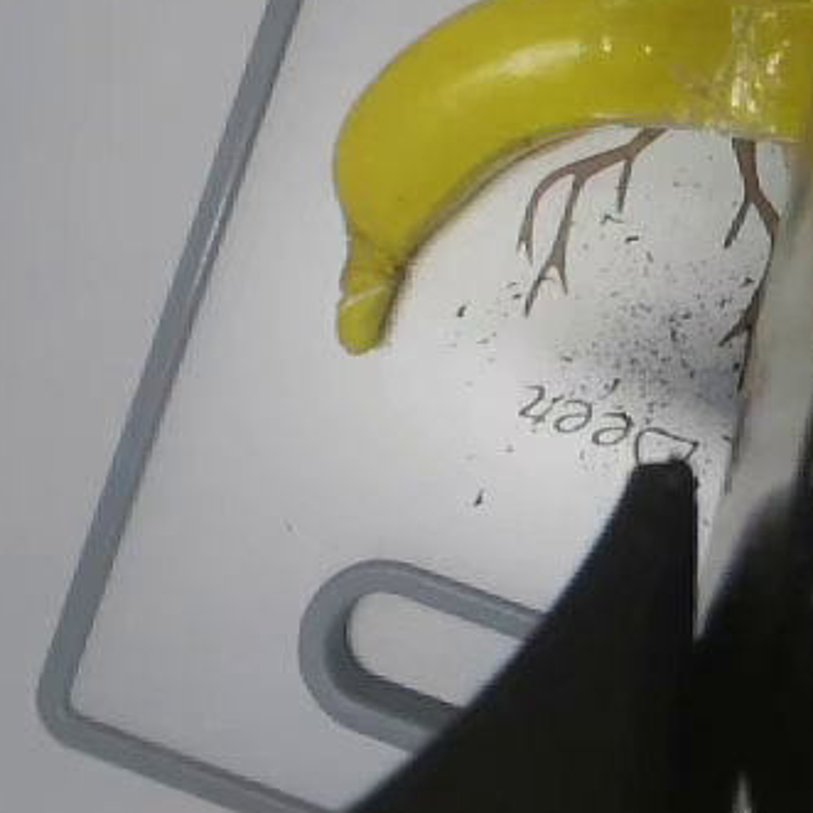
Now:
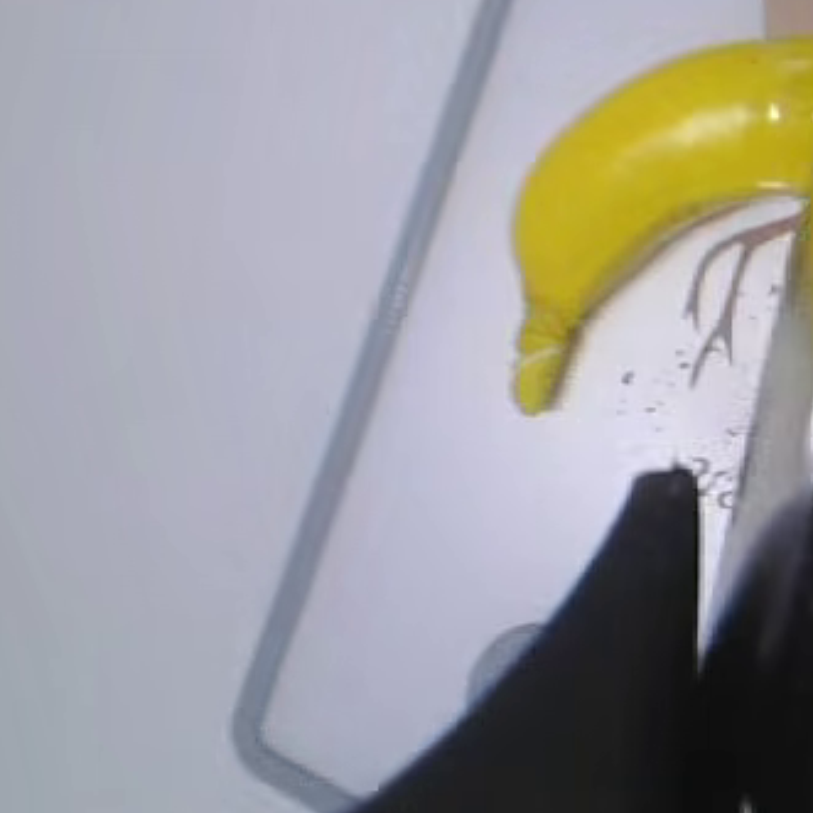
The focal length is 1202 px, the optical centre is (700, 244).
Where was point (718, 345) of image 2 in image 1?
[551, 274]
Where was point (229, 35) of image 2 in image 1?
out of view
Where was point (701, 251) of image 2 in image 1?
[532, 183]
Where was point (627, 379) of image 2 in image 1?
[460, 312]
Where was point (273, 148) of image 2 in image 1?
[55, 86]
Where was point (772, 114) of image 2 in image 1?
[604, 47]
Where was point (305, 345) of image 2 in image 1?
[104, 294]
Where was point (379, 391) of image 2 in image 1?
[192, 339]
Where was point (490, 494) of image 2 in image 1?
[319, 436]
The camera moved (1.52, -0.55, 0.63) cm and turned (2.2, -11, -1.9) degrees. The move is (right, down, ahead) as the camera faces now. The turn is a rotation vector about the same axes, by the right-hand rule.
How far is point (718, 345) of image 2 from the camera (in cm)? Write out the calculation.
Match in image 1: (551, 274)
Lens distortion: small
Without the rotation = (551, 274) rotated by (-2.2, 11, 1.9) degrees = (781, 319)
Disparity in x = 781 − 718 = 63 px
Pixels from centre = 781 − 700 = 81 px
Depth = (focal length × move right − pixels from centre × move ahead) / disparity = (1202 × 1.52 − 81 × 0.63) / 63 = (1827.04 − 51.03) / 63 = 1776.01 / 63 = 28.2 cm
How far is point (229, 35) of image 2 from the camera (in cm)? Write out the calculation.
Match in image 1: out of view, so can't triangulate
Depth ≈ 32.2 cm
